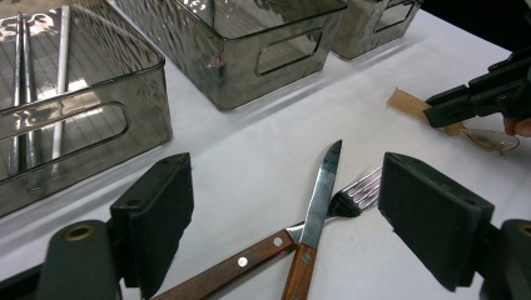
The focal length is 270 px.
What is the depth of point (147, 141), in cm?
21.1
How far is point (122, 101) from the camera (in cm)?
17.1
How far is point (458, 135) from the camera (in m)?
0.289
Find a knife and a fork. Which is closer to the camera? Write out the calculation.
Knife: pixel (277, 245), depth ≈ 18.0 cm
Fork: pixel (355, 199), depth ≈ 21.9 cm
Comparison: 18.0 < 21.9
Closer: knife
